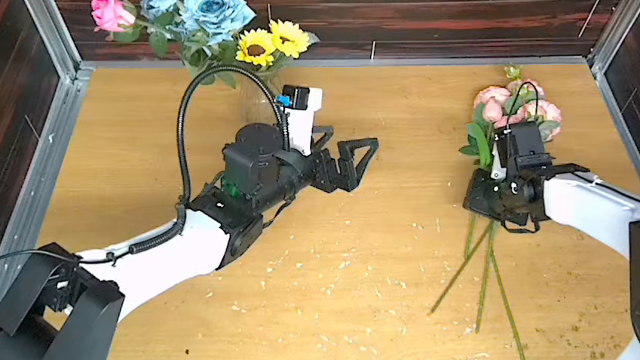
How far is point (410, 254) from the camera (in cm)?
94.4
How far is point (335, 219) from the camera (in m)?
0.987
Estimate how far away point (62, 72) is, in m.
1.240
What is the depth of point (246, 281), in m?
0.915
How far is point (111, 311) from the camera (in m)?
0.450
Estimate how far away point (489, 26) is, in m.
1.171
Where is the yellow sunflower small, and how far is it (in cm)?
(290, 38), 96.2 cm
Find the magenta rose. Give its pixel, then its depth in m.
(110, 13), 0.744 m
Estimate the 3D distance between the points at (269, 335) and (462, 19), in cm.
74.0
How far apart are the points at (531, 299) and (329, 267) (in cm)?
33.1
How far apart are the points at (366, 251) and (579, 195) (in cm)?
40.6
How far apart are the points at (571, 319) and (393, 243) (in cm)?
29.9
